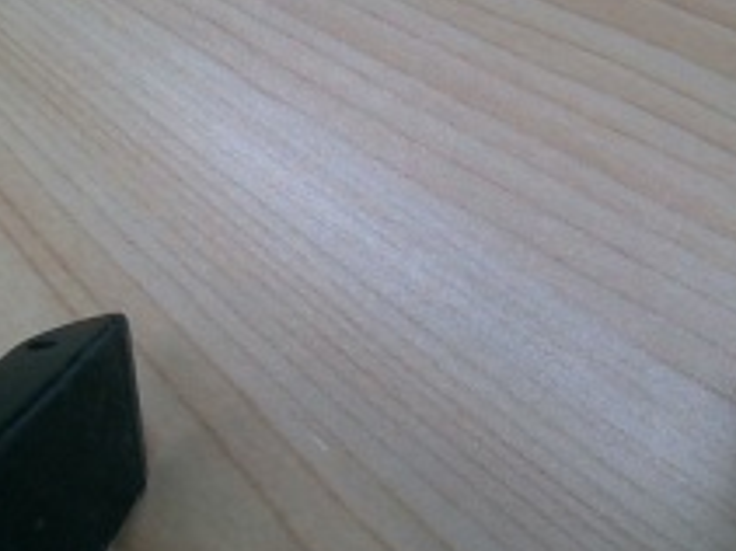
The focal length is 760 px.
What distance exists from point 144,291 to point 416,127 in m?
0.050

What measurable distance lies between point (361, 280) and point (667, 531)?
53 mm

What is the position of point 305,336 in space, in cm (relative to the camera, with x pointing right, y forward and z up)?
(-0.9, 10.8, -0.9)

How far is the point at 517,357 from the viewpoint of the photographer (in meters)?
0.105

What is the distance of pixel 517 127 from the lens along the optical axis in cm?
12.4

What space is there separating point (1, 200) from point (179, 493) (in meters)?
0.056

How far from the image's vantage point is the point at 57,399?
70 millimetres

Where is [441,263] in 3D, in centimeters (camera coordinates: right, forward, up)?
(1.1, 11.2, 0.2)

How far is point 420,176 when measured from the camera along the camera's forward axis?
120 millimetres

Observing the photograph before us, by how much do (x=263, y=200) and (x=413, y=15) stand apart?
4.6 cm

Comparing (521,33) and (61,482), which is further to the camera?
(521,33)

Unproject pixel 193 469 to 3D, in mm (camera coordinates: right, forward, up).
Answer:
(-23, 100, -25)

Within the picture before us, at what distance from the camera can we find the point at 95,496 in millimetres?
76

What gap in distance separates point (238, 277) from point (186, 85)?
0.039 meters

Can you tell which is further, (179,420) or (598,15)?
(598,15)

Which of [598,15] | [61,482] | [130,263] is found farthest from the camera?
[598,15]

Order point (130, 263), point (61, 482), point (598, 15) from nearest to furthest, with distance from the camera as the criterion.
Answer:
1. point (61, 482)
2. point (130, 263)
3. point (598, 15)

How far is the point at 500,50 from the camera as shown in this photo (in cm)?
13.2

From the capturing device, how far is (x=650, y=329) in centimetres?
10.6

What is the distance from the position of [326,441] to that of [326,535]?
0.48 inches

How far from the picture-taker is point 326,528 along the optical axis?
0.095m

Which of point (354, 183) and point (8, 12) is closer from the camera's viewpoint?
point (354, 183)

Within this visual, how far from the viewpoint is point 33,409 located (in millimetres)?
67
